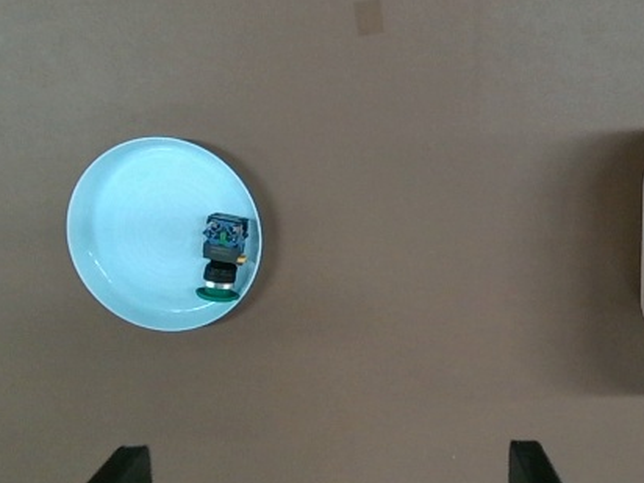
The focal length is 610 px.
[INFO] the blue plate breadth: 18.6 centimetres
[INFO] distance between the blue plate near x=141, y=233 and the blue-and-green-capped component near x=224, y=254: 9.2 centimetres
